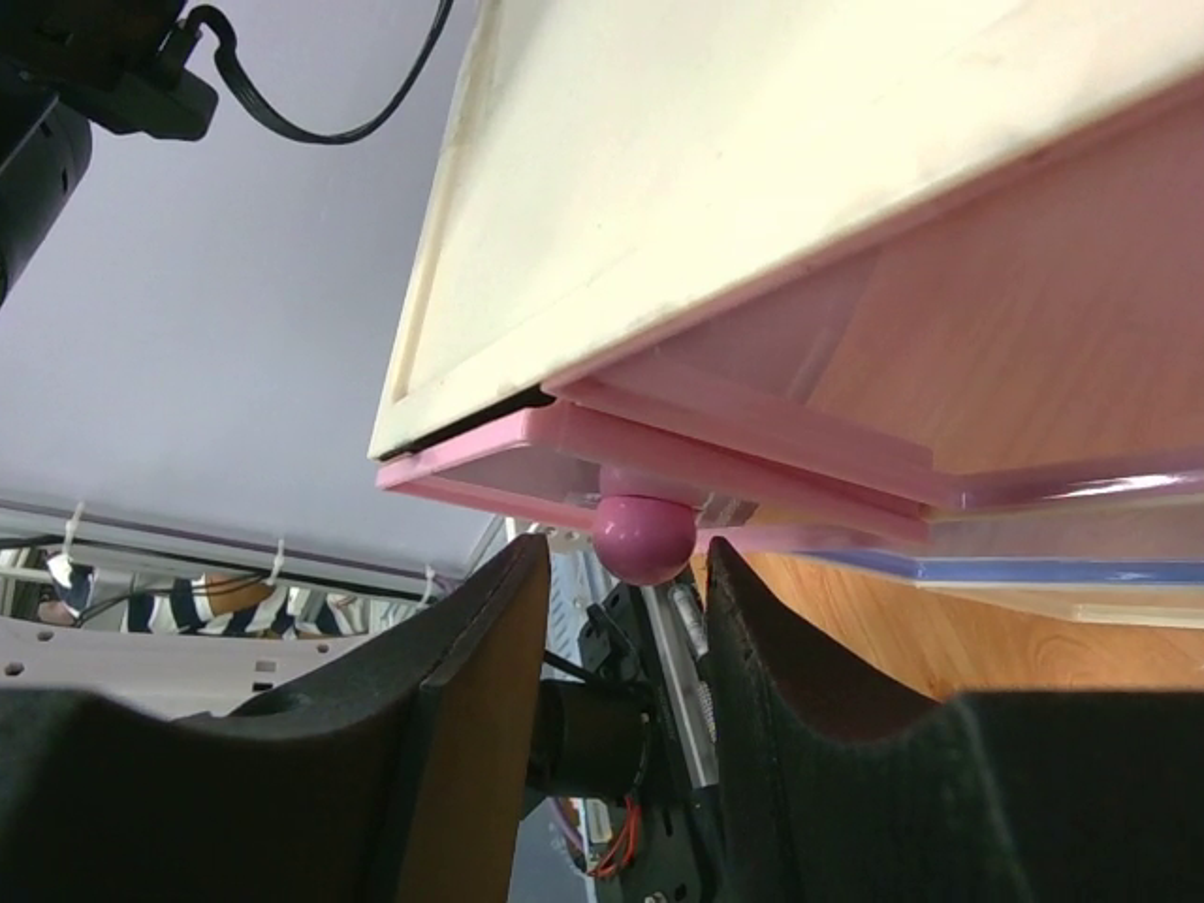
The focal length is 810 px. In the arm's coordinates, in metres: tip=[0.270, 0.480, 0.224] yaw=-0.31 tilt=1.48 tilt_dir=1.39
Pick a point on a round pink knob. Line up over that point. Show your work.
Round pink knob: at (646, 535)
Going straight down, the gripper lands at: (620, 553)
Error right in the image: about 0.015 m
Error up in the image: about -0.004 m
Image right, in the arm's axes = (cos(yaw), sin(yaw)) = (cos(-0.31), sin(-0.31)) = (0.952, -0.305)
Image up, in the arm's axes = (-sin(yaw), cos(yaw)) = (0.305, 0.952)
Move = error right * image right + error up * image up = 0.015 * (0.952, -0.305) + (-0.004) * (0.305, 0.952) = (0.013, -0.008) m
Target = tip + move = (0.270, 0.480) + (0.013, -0.008) = (0.283, 0.472) m
Distance to move = sqrt(0.013^2 + (-0.008)^2) = 0.015 m
Already lined up (within 0.02 m)? 0.015 < 0.02, so yes
